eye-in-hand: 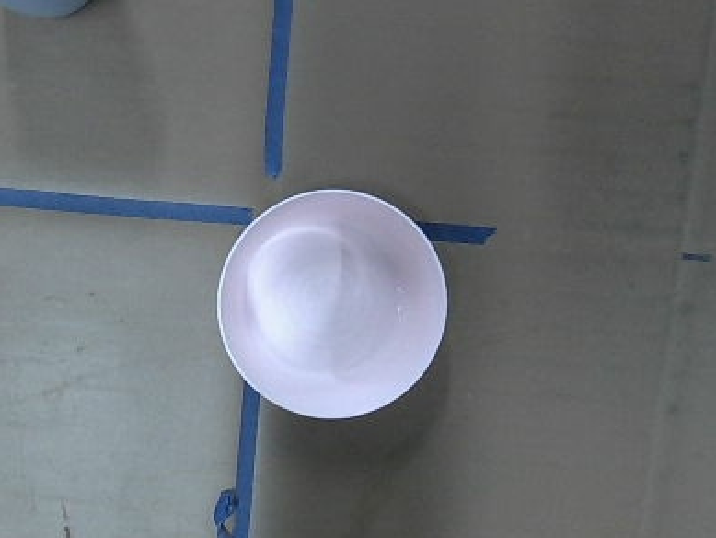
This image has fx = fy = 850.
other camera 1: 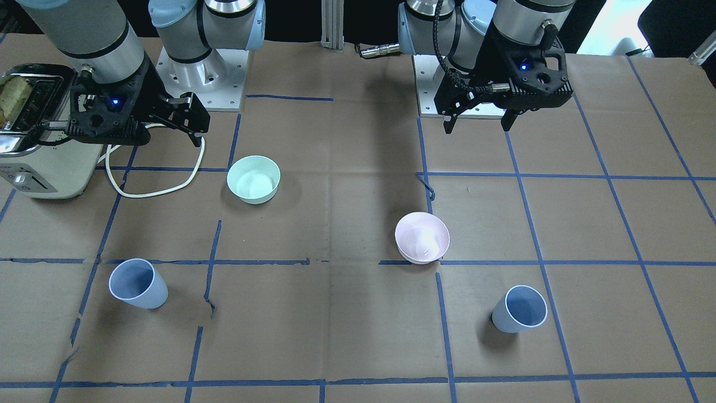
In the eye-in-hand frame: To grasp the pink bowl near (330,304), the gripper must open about 0.120 metres.
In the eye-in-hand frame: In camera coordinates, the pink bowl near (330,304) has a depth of 0.484 metres.
